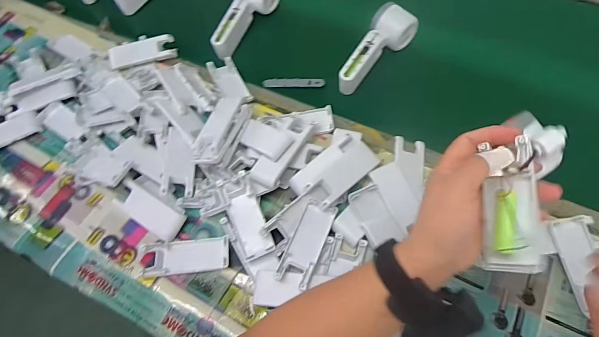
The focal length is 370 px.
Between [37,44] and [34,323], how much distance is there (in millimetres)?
1149

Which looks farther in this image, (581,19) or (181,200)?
(581,19)

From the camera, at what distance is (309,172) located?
463 mm

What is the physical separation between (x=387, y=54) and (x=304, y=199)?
421 millimetres

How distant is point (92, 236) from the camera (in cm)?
46.8

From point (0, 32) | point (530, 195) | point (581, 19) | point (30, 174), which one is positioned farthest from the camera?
point (0, 32)

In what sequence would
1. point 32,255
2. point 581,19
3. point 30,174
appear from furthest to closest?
1. point 581,19
2. point 30,174
3. point 32,255

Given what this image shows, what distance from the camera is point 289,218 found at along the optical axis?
44.4 centimetres

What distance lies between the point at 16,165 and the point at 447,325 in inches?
23.46

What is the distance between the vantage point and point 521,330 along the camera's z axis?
39.0 cm

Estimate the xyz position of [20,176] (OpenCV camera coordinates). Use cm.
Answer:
(-38.7, 1.1, 52.4)

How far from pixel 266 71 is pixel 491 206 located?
436 mm

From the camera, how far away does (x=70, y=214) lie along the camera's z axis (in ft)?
1.608

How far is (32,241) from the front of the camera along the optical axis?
47.2cm

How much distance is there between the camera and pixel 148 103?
0.542 meters

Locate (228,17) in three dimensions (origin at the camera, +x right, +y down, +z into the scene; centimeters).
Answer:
(-11.5, -24.6, 59.9)

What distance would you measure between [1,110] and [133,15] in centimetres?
27.2

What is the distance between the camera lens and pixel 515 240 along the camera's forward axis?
0.278 metres

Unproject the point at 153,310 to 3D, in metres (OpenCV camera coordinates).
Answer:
(-0.164, 0.161, 0.421)

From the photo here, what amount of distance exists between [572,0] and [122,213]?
779 mm

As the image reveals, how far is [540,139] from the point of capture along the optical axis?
290 mm

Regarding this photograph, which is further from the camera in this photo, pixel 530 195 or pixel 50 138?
pixel 50 138

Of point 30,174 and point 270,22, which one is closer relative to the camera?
point 30,174
